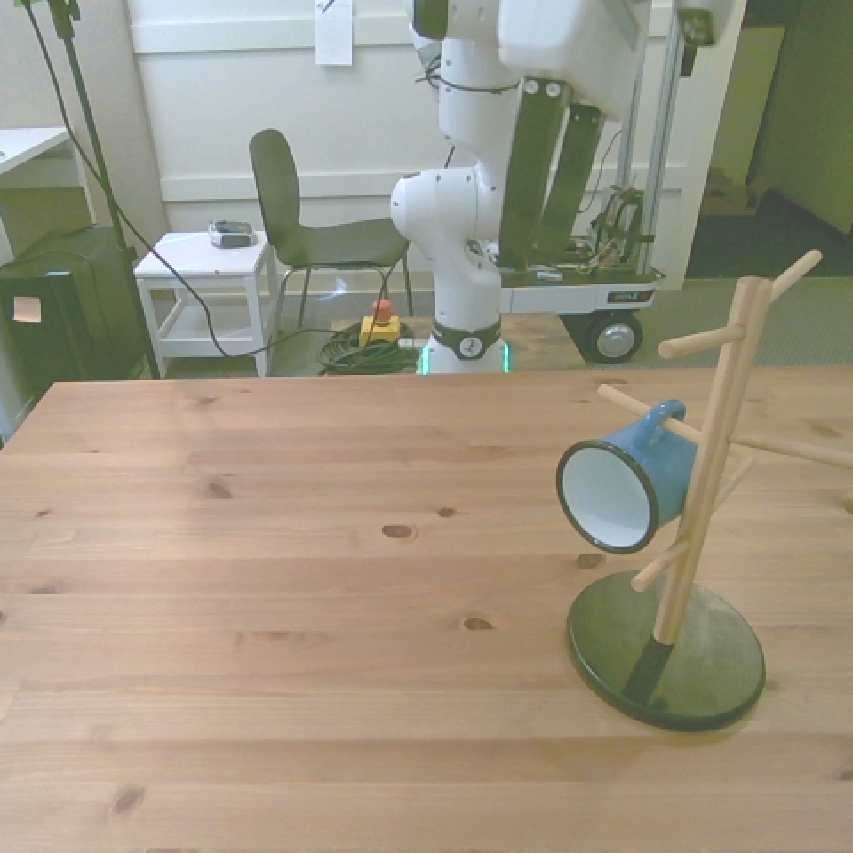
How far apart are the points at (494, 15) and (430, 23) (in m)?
0.07
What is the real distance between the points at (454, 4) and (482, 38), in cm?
6.1
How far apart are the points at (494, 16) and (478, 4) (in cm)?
2.4
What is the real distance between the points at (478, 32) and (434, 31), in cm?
5.2
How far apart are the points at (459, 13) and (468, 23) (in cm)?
1.7
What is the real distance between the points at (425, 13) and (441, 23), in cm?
2.2
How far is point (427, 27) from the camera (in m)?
0.80
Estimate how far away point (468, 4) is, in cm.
77.6
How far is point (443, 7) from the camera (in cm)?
77.8
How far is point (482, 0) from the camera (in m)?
0.77
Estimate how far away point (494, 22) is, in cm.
79.2
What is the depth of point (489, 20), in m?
0.79
